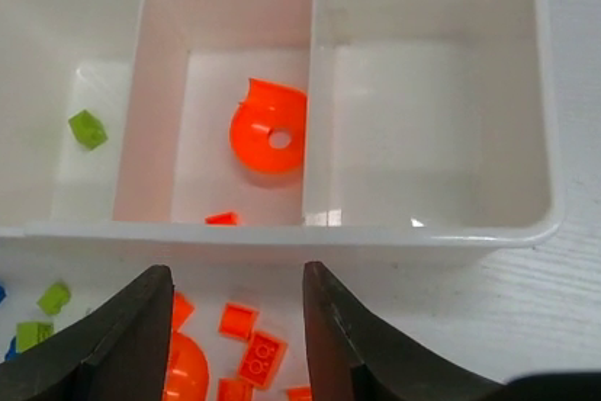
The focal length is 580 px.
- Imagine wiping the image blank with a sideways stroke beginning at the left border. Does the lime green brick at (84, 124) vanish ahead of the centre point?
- Yes.
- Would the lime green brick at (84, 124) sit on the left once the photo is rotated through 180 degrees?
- No.
